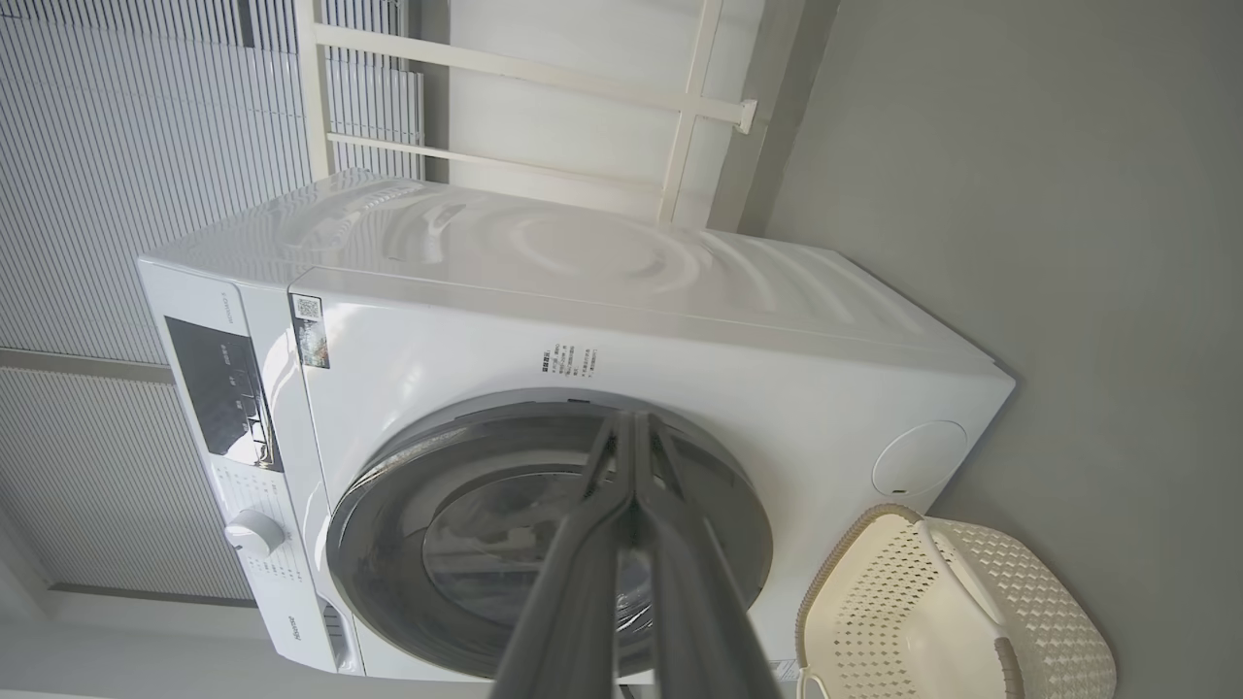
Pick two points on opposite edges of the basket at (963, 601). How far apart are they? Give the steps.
Actual size ≈ 27.1 cm
Opposite edges: (803, 601), (1075, 601)
Apparent size = 1075 - 803 = 272 px
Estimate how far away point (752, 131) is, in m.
1.12
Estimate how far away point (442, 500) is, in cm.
48.0
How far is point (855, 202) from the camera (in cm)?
81.5
